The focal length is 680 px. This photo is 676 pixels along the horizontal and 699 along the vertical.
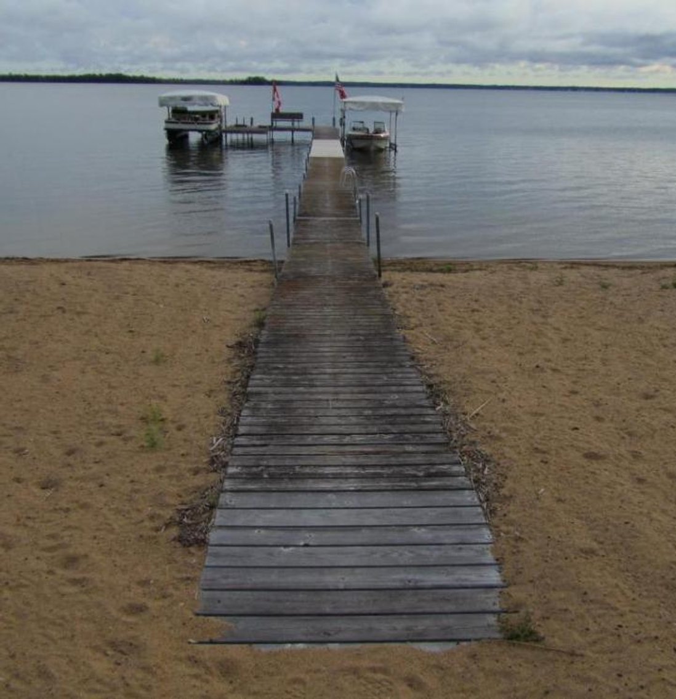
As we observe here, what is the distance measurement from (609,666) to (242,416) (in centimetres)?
383

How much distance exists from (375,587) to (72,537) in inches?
91.0

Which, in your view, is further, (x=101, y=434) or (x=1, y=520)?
(x=101, y=434)

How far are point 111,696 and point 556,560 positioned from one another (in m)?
2.99

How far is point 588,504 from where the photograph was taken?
545 cm

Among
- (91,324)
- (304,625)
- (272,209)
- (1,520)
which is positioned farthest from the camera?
(272,209)

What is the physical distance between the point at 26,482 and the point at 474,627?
389 cm

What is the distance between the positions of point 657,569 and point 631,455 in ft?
5.83

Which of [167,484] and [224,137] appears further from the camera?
[224,137]

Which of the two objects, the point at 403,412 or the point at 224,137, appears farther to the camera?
the point at 224,137

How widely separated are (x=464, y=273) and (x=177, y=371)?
8.05 metres

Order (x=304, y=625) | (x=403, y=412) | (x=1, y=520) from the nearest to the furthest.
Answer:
(x=304, y=625) < (x=1, y=520) < (x=403, y=412)

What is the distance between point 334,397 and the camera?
22.6ft

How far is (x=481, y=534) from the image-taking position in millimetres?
4840

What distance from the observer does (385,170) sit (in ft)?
112

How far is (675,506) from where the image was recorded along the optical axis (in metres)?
5.43

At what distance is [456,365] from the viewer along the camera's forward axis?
8516 millimetres

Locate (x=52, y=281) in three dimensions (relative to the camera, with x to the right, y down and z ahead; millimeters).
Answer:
(-5099, -1219, 12117)

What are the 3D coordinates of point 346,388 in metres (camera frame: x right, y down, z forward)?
(0.09, 0.41, 7.09)

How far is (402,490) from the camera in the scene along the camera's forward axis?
5.30 metres

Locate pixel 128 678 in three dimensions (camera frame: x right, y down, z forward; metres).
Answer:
(-1.15, 1.81, 3.74)

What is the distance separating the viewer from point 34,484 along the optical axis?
574 cm

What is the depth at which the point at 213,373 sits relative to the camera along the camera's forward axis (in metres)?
8.30
